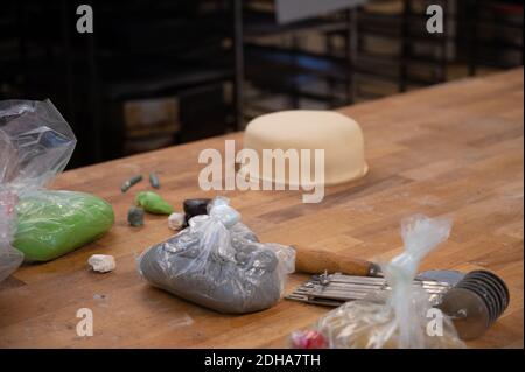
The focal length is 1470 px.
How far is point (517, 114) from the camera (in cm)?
274.1
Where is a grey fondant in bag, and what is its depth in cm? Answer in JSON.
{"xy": [219, 264], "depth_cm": 179.4}
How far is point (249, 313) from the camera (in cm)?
179.5
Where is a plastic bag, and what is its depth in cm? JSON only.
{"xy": [397, 304], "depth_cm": 165.3}
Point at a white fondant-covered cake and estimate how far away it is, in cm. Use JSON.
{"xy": [305, 142], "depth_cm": 229.7}
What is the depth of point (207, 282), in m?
1.783
